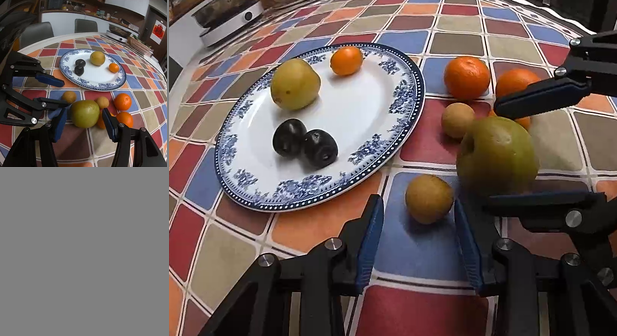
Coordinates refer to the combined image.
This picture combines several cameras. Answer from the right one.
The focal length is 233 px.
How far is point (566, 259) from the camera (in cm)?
6.4
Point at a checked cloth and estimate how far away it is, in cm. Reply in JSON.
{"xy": [459, 37], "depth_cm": 29.1}
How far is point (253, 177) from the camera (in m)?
0.149
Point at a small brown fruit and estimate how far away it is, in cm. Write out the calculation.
Position in the image: (429, 198)
Edges: (408, 184), (447, 213)
Apparent size = √((447 − 408)² + (213 − 184)²) = 49 px
Physical size ≈ 2.7 cm
Distance = focal length × physical size ÷ apparent size = 233 × 2.7 ÷ 49 = 12.8 cm
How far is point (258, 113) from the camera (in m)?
0.207
